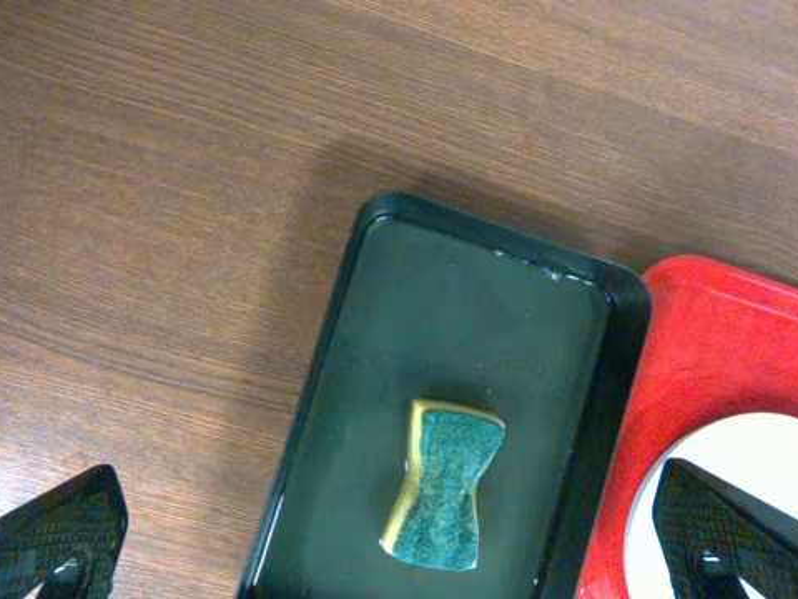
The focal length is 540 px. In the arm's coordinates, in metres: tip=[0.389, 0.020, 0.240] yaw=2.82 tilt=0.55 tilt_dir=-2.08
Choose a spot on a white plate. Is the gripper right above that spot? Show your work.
White plate: pixel (767, 451)
Where the gripper would land: (348, 387)
Offset right in the picture ≈ 0.289 m
Offset up in the picture ≈ -0.046 m
Picture right, in the arm's axes = (cos(yaw), sin(yaw)) = (cos(2.82), sin(2.82)) = (-0.949, 0.316)
Picture up, in the arm's axes = (-sin(yaw), cos(yaw)) = (-0.316, -0.949)
Move = offset right × picture right + offset up × picture up = 0.289 × (-0.949, 0.316) + (-0.046) × (-0.316, -0.949) = (-0.260, 0.135) m
Target = tip + move = (0.389, 0.020) + (-0.260, 0.135) = (0.129, 0.155) m
Length of the move = √((-0.260)² + 0.135²) = 0.293 m
Lined up (within 0.02 m)? 0.293 ≥ 0.02, so no
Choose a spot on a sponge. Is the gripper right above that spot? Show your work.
Sponge: pixel (431, 539)
Where the gripper would land: (348, 387)
Offset right in the picture ≈ 0.049 m
Offset up in the picture ≈ -0.086 m
Picture right, in the arm's axes = (cos(yaw), sin(yaw)) = (cos(2.82), sin(2.82)) = (-0.949, 0.316)
Picture up, in the arm's axes = (-sin(yaw), cos(yaw)) = (-0.316, -0.949)
Move = offset right × picture right + offset up × picture up = 0.049 × (-0.949, 0.316) + (-0.086) × (-0.316, -0.949) = (-0.019, 0.097) m
Target = tip + move = (0.389, 0.020) + (-0.019, 0.097) = (0.370, 0.117) m
Length of the move = √((-0.019)² + 0.097²) = 0.099 m
Lined up (within 0.02 m)? 0.099 ≥ 0.02, so no
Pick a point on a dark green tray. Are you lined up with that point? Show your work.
Dark green tray: pixel (482, 318)
Where the gripper would land: (348, 387)
Offset right in the picture ≈ 0.087 m
Offset up in the picture ≈ 0.044 m
Picture right, in the arm's axes = (cos(yaw), sin(yaw)) = (cos(2.82), sin(2.82)) = (-0.949, 0.316)
Picture up, in the arm's axes = (-sin(yaw), cos(yaw)) = (-0.316, -0.949)
Move = offset right × picture right + offset up × picture up = 0.087 × (-0.949, 0.316) + 0.044 × (-0.316, -0.949) = (-0.096, -0.014) m
Target = tip + move = (0.389, 0.020) + (-0.096, -0.014) = (0.293, 0.006) m
Length of the move = √((-0.096)² + (-0.014)²) = 0.097 m
Lined up (within 0.02 m)? 0.097 ≥ 0.02, so no
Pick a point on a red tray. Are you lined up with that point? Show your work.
Red tray: pixel (760, 348)
Where the gripper would land: (348, 387)
Offset right in the picture ≈ 0.288 m
Offset up in the picture ≈ 0.025 m
Picture right, in the arm's axes = (cos(yaw), sin(yaw)) = (cos(2.82), sin(2.82)) = (-0.949, 0.316)
Picture up, in the arm's axes = (-sin(yaw), cos(yaw)) = (-0.316, -0.949)
Move = offset right × picture right + offset up × picture up = 0.288 × (-0.949, 0.316) + 0.025 × (-0.316, -0.949) = (-0.281, 0.067) m
Target = tip + move = (0.389, 0.020) + (-0.281, 0.067) = (0.108, 0.087) m
Length of the move = √((-0.281)² + 0.067²) = 0.289 m
Lined up (within 0.02 m)? 0.289 ≥ 0.02, so no
